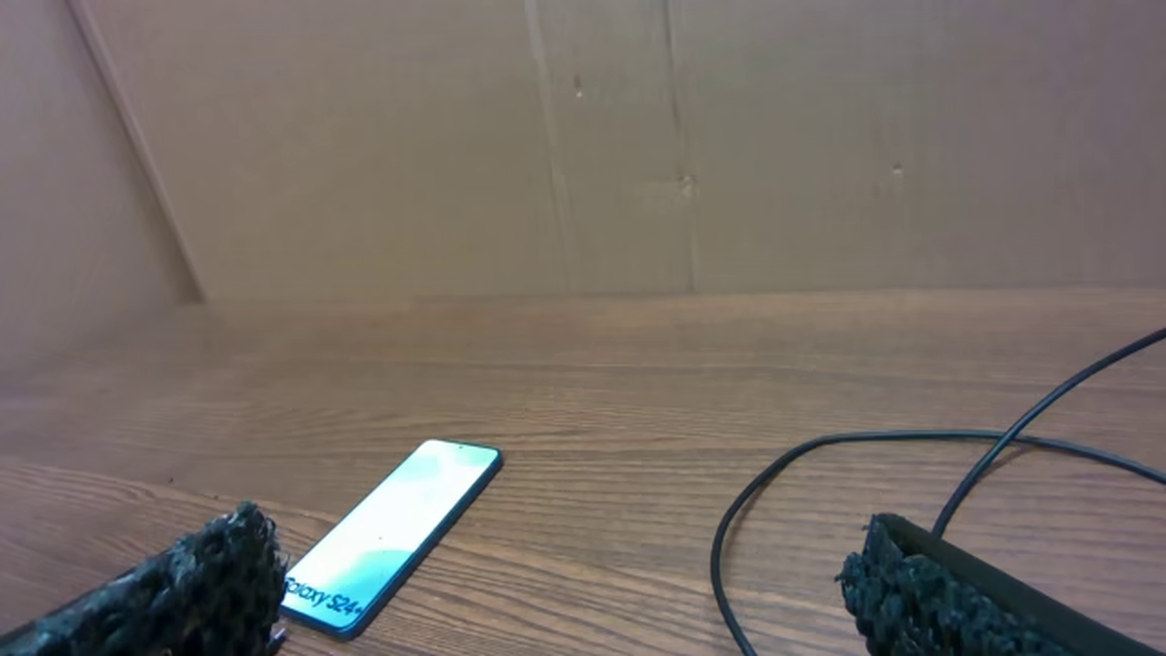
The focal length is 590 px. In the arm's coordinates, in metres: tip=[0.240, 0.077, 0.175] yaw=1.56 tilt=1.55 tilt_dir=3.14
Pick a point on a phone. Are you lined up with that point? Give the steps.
Phone: pixel (354, 571)
Going straight down, the gripper lands: below the picture
Gap right in the picture ≈ -0.169 m
Gap up in the picture ≈ 0.180 m
Picture right, in the arm's axes = (cos(yaw), sin(yaw)) = (cos(1.56), sin(1.56)) = (0.011, 1.000)
Picture up, in the arm's axes = (-sin(yaw), cos(yaw)) = (-1.000, 0.011)
Move = gap right · picture right + gap up · picture up = -0.169 · (0.011, 1.000) + 0.180 · (-1.000, 0.011) = (-0.182, -0.167) m
Goal = tip + move = (0.240, 0.077) + (-0.182, -0.167) = (0.058, -0.090) m
Distance to move = √((-0.182)² + (-0.167)²) = 0.247 m
Lined up (within 0.02 m)? 0.247 ≥ 0.02, so no
